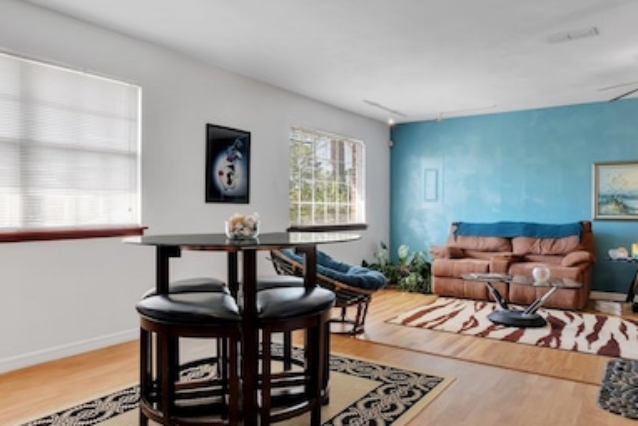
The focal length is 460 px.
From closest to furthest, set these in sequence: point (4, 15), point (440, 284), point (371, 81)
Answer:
point (4, 15)
point (371, 81)
point (440, 284)

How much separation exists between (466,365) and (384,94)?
140 inches

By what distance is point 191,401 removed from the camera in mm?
2616

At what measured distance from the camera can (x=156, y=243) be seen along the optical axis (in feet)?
6.92

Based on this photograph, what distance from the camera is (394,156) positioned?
782cm

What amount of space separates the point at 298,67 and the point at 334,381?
10.2 ft

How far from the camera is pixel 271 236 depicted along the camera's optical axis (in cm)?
264

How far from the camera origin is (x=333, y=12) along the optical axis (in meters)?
3.38

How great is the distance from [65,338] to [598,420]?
11.7 ft

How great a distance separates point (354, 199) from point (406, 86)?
7.26 ft

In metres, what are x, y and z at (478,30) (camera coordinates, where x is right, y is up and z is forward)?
(1.30, 1.49, 3.70)

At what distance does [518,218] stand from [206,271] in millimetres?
4583

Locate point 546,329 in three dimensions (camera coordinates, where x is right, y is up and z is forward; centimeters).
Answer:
(219, -111, 439)

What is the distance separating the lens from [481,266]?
585 centimetres

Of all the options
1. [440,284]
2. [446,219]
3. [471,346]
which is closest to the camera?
[471,346]

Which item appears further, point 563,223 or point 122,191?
point 563,223

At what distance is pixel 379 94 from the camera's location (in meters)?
5.78

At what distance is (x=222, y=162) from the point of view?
15.6 ft

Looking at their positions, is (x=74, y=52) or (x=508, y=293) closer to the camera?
(x=74, y=52)

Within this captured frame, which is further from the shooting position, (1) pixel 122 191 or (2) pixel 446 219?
(2) pixel 446 219

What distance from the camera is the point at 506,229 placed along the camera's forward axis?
6419mm

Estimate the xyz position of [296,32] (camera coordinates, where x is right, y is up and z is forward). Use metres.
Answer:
(-0.18, 1.48, 3.76)

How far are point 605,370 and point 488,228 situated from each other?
3.48 meters
